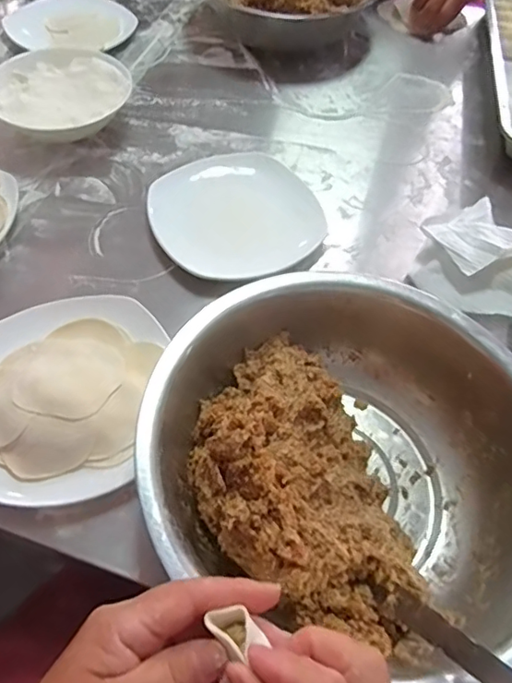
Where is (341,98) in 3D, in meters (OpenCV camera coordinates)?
(0.116, -0.329, 0.719)

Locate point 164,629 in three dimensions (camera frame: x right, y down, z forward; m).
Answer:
(-0.042, 0.131, 0.257)

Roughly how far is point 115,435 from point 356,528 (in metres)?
0.189

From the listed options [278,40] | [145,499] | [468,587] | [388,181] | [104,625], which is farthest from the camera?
[278,40]

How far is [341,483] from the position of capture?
408mm

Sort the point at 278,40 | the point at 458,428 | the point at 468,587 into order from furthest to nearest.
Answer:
the point at 278,40 > the point at 458,428 > the point at 468,587

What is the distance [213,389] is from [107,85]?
1.412 feet

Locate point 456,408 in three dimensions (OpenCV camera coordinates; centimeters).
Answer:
(15.8, 5.2, 45.4)

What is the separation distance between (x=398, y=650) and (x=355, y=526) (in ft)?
0.239

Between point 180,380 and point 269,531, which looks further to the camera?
point 180,380

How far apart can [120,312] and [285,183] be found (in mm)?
244

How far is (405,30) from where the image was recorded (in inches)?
32.55

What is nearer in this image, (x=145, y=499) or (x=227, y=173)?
(x=145, y=499)

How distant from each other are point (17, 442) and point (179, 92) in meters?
0.519

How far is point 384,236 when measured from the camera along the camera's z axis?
0.589 meters

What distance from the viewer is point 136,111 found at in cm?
66.9

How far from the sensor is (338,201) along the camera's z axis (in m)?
0.610

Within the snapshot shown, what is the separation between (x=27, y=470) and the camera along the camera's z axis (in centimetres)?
40.4

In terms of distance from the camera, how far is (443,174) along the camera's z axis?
2.139 feet

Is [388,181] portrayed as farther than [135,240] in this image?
Yes

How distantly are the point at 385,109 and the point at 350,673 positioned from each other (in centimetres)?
66.5

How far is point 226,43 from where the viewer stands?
2.520 ft

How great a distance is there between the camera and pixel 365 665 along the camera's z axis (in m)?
0.240
